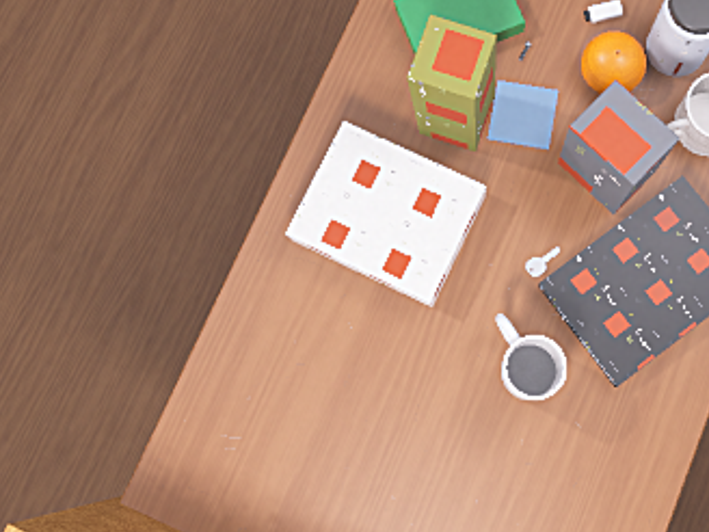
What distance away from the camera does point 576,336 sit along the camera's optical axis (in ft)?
3.748

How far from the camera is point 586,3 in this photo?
119.4cm

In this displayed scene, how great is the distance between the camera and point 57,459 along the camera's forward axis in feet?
7.085

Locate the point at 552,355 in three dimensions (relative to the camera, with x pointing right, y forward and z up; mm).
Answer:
(223, 1127, -101)

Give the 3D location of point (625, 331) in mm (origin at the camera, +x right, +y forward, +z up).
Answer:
(304, 1112, -74)

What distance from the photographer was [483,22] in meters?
1.172

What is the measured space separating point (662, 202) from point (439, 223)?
25.8 cm

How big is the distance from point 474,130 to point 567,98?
159 millimetres

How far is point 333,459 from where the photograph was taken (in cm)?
115.9

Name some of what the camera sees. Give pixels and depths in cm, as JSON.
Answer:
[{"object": "mug", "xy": [530, 364], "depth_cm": 114.1}, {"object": "box", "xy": [388, 213], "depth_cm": 113.4}, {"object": "book", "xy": [649, 280], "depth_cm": 111.6}]

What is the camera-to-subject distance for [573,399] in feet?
3.719

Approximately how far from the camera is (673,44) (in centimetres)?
107.4

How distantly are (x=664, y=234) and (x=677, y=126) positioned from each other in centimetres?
12.4

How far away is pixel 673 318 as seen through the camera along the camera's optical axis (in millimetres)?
1107
